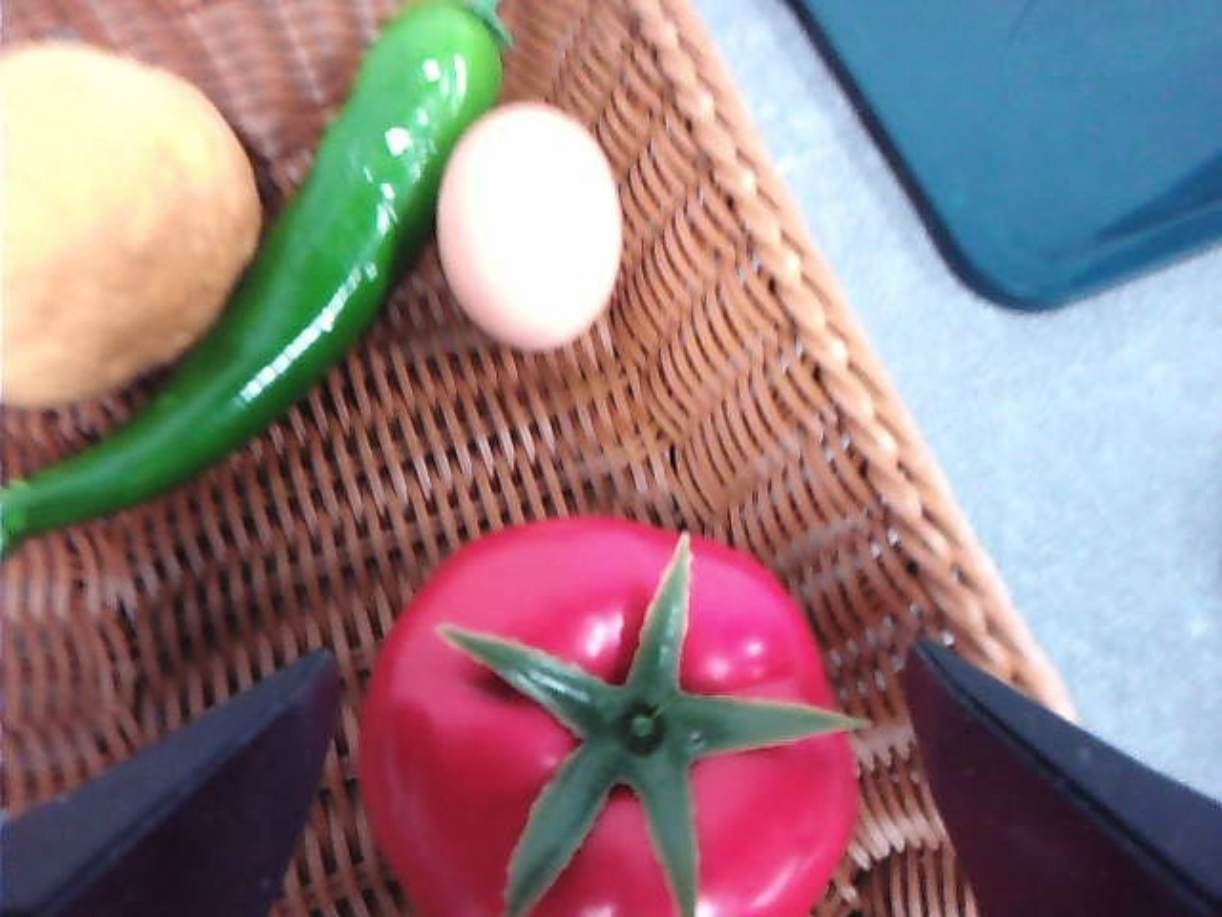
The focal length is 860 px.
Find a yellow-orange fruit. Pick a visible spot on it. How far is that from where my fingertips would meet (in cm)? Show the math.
Where the fingertips would meet: at (632, 668), depth ~ 12.3 cm
Yellow-orange fruit: at (113, 220), depth ~ 16.5 cm
Forward = object depth - fingertip depth = 16.5 - 12.3 = 4.2 cm
Right of the fingertips ~ -9.8 cm
Down from the fingertips ~ -7.5 cm
Distance = sqrt(forward**2 + right**2 + down**2) = sqrt(4.2**2 + (-9.8)**2 + (-7.5)**2) = 13.0 cm
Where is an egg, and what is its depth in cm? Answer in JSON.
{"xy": [529, 224], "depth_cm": 19.6}
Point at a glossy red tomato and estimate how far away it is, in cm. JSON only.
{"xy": [611, 734], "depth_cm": 12.6}
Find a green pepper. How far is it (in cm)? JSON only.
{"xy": [306, 287], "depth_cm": 20.2}
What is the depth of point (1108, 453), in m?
0.237
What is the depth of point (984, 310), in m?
0.250
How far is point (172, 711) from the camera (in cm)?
19.1
